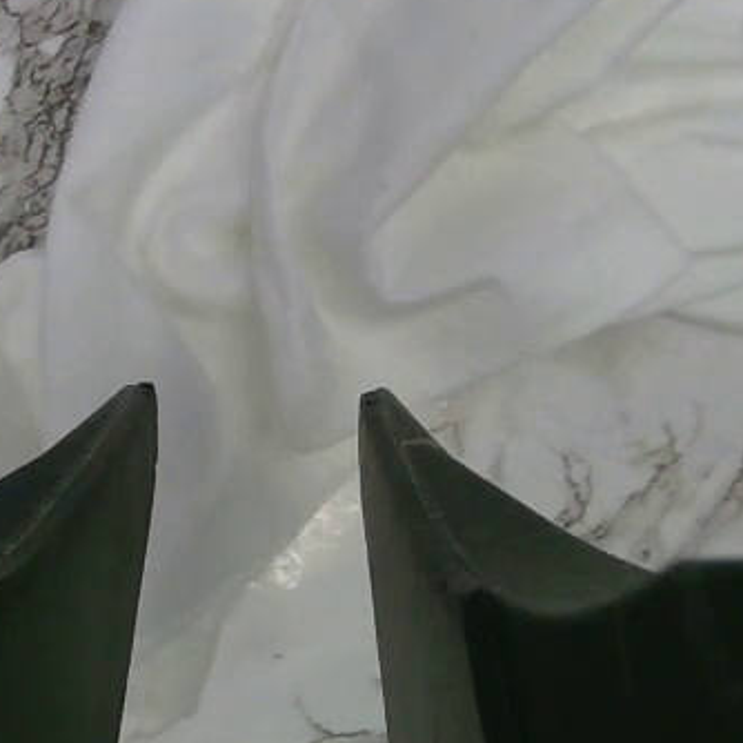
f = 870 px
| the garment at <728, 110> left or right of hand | right |
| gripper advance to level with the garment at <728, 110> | 11.0 cm |
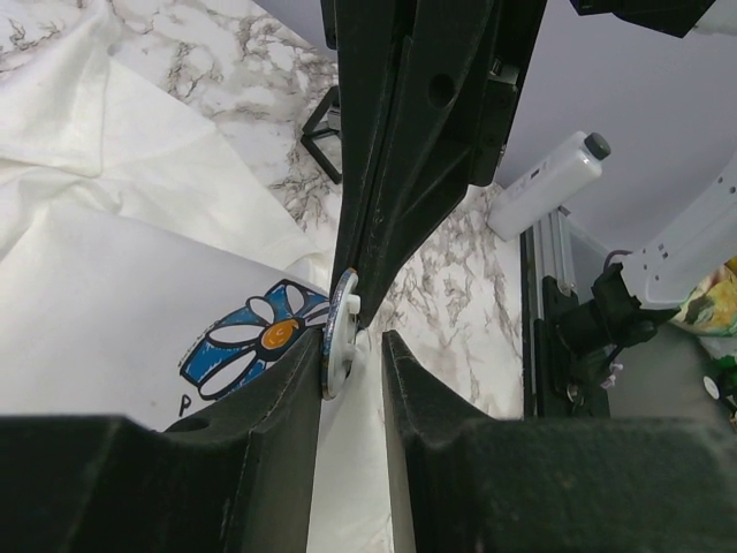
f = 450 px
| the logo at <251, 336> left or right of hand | left |
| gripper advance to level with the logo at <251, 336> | 2.6 cm |
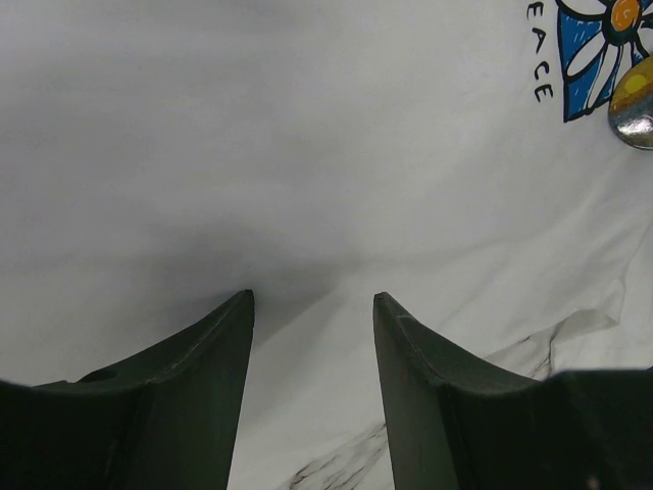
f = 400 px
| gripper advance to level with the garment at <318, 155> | 3.4 cm |
